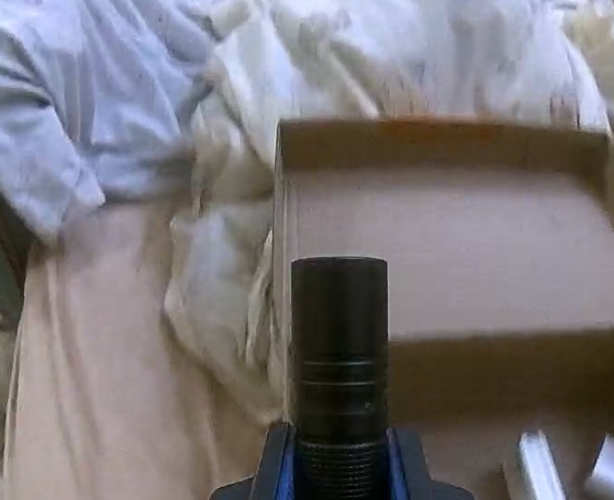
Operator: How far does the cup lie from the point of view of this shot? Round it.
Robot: can't see any cup
Operator: camera to the black flashlight distance pls
A rough figure will do.
Robot: 104 millimeters
Operator: How far into the scene is point column 33, row 463, counting from the camera? A rough figure will do.
Robot: 391 millimeters
Operator: What distance separates point column 56, row 20 from the camera? A rough figure will do.
Robot: 494 millimeters
